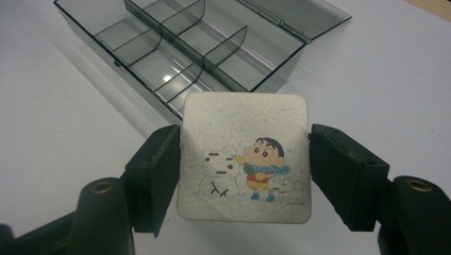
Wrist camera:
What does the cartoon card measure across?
around 5.1 centimetres

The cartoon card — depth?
around 9.2 centimetres

